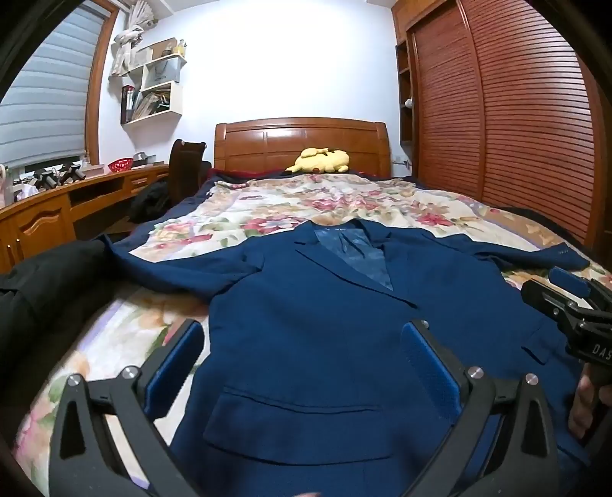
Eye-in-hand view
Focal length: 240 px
Query: Pick the nearer of the navy blue suit jacket near column 325, row 306 and the chair near column 187, row 168.
Result: the navy blue suit jacket
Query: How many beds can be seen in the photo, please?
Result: One bed
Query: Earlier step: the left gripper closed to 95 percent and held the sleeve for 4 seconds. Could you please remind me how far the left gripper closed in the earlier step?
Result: 95 percent
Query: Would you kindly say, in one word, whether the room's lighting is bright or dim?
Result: Bright
Query: Please identify which of the yellow plush toy near column 321, row 161 and the surface at column 416, row 235 is nearest the camera.
Result: the surface at column 416, row 235
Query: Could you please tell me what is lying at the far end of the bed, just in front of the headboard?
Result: A yellow plush toy
Query: The surface at column 324, row 184 — depth? No need to be exact.
Result: roughly 1405 millimeters
Query: More than 1000 millimeters between the camera and the wooden headboard near column 302, row 142? Answer yes or no.
Result: yes
